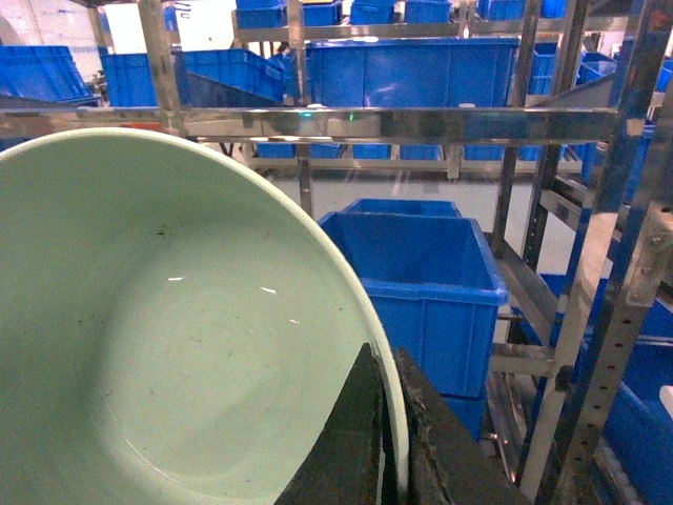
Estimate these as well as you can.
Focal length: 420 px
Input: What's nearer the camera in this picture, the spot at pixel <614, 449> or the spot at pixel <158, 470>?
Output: The spot at pixel <158, 470>.
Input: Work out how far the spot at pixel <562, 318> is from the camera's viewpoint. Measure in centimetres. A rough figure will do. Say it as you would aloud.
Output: Seventy-one centimetres.
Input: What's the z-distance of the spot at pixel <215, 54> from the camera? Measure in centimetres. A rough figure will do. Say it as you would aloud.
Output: One hundred two centimetres.
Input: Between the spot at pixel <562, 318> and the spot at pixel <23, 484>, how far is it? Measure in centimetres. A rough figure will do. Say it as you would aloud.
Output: Seventy-five centimetres.
